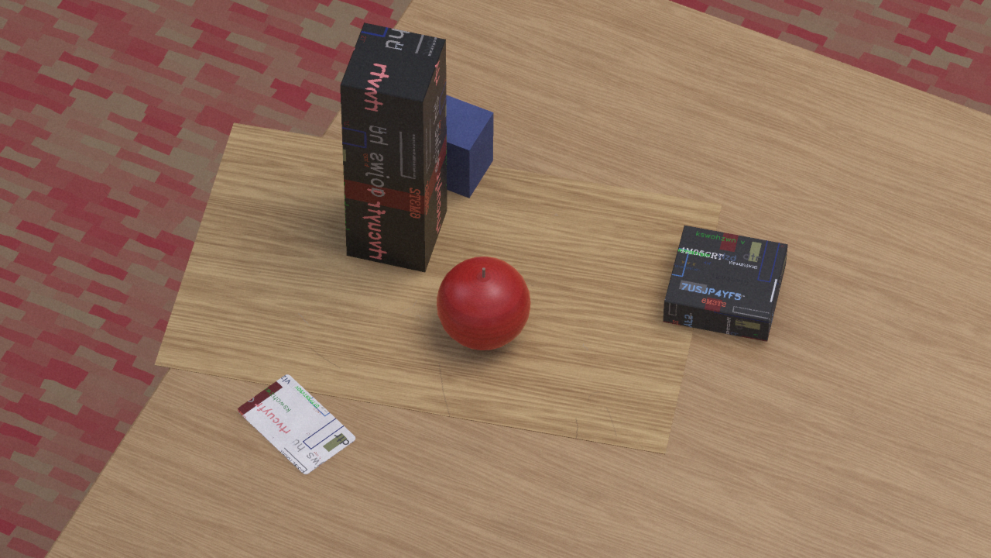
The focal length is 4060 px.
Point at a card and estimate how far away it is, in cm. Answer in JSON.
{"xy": [296, 424], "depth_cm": 323.7}
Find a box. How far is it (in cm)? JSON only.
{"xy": [394, 146], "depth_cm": 321.4}
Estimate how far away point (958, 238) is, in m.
3.36
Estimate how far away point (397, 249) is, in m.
3.32
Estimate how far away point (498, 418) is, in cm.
324.2
